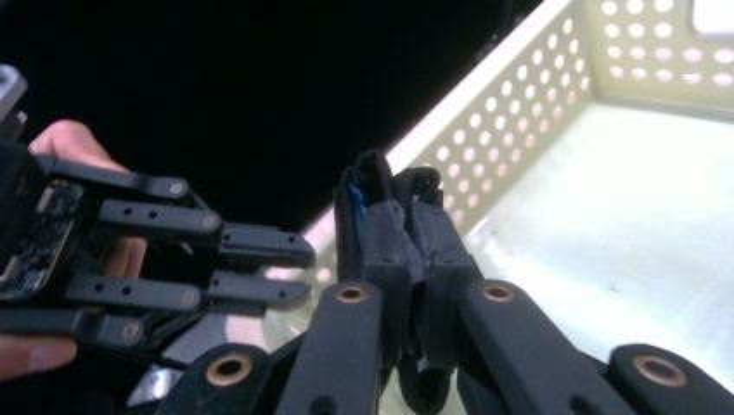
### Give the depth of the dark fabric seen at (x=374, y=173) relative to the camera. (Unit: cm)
11.2 centimetres

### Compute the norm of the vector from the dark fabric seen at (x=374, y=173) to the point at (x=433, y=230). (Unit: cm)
3.1 centimetres

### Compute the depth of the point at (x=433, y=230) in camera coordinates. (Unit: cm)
8.8 centimetres

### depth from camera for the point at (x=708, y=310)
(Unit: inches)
6.8 inches

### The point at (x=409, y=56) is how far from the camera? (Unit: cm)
78.5 centimetres

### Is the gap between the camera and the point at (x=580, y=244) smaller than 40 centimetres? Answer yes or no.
Yes

